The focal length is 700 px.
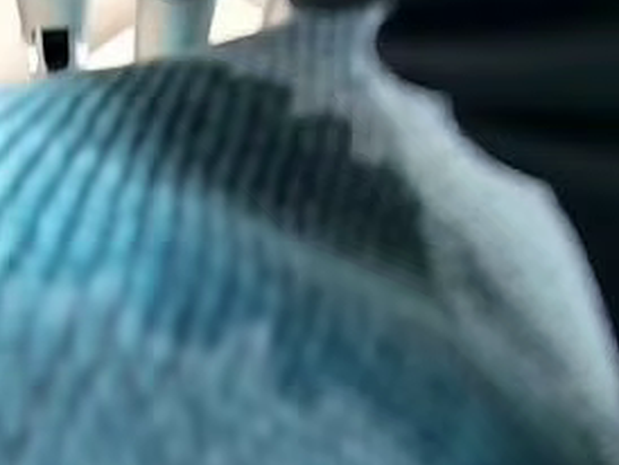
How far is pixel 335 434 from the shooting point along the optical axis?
75 mm

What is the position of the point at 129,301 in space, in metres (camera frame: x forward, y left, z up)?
(0.069, 0.018, -0.007)

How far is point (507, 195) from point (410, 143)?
0.015 metres

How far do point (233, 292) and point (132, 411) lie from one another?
1.7 cm

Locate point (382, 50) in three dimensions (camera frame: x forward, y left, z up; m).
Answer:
(0.066, -0.006, 0.016)

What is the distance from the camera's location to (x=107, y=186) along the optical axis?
74 millimetres

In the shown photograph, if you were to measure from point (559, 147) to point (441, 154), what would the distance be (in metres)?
0.037

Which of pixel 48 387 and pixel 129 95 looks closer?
pixel 48 387

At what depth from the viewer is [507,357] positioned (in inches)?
3.56

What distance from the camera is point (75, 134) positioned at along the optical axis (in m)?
0.075

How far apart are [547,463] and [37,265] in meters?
0.060

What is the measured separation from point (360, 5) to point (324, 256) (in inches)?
1.16

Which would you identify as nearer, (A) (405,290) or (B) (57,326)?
(B) (57,326)

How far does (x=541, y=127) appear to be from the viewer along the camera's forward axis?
63 mm

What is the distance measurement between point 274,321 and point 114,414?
0.067 feet

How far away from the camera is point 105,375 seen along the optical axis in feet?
0.212

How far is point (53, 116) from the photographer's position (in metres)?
0.075

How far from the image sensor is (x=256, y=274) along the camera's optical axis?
7.8cm

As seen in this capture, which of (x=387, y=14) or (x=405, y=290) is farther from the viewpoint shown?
(x=405, y=290)

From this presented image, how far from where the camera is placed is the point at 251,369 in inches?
2.86

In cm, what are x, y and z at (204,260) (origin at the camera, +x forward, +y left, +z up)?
(7.5, 1.1, -0.3)
